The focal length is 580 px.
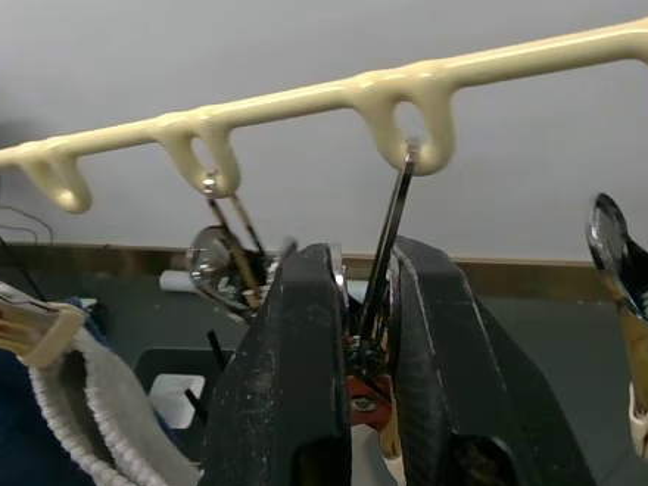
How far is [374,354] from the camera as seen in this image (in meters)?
0.091

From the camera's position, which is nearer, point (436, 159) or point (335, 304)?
point (335, 304)

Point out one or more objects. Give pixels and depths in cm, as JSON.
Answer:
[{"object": "clip", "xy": [376, 286], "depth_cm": 9.2}]

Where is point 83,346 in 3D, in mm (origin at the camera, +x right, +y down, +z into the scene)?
(-76, 33, 182)

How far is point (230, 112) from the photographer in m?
0.105

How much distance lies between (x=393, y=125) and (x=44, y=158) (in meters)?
0.077

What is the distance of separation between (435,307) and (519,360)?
1.2cm

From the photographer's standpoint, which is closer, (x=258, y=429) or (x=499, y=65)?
(x=258, y=429)

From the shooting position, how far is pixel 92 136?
0.118 meters

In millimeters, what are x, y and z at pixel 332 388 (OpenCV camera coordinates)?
(1, 16, 66)

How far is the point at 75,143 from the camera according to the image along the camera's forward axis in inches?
4.71

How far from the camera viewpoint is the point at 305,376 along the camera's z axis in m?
0.066

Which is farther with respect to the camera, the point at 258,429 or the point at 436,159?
the point at 436,159

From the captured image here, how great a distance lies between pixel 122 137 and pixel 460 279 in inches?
2.91

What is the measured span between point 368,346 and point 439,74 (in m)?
0.046

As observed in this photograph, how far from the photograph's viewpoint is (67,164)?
124 mm

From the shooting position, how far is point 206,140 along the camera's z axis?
10.9 centimetres

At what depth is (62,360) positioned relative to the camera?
182 millimetres
